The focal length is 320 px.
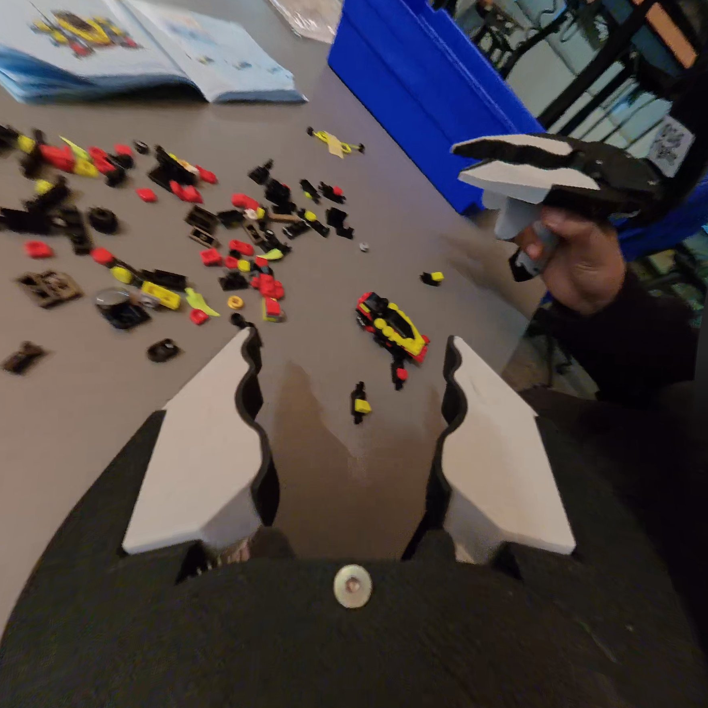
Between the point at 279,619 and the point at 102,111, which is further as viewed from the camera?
the point at 102,111

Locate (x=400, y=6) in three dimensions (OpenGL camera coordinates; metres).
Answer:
(0.051, 0.371, -0.362)

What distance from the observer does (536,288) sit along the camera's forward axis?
18.98 inches

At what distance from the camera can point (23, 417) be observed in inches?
5.06

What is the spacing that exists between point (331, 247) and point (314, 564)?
0.840 ft

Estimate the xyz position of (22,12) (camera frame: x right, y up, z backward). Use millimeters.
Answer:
(-194, 200, -202)

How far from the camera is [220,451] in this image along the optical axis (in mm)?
77

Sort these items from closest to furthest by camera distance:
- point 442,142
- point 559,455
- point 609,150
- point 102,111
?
point 559,455
point 102,111
point 609,150
point 442,142

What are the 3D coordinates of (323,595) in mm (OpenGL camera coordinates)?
(-4, -37, -48)

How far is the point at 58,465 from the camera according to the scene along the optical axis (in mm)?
127

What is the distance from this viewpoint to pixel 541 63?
4.10 meters

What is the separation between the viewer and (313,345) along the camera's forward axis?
218mm

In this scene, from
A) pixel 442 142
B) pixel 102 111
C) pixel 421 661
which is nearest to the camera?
pixel 421 661

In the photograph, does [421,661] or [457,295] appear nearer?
[421,661]

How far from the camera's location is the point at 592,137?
135.88 inches

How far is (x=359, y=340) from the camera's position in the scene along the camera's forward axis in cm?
24.3

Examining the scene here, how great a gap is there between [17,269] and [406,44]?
43.8cm

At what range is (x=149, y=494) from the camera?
6.8 cm

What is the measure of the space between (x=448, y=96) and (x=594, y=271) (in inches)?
10.30

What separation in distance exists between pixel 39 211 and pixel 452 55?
60.5 cm

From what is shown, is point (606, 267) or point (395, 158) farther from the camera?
point (395, 158)

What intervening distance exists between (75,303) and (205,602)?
0.545 feet

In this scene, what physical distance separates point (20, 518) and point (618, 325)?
448 millimetres
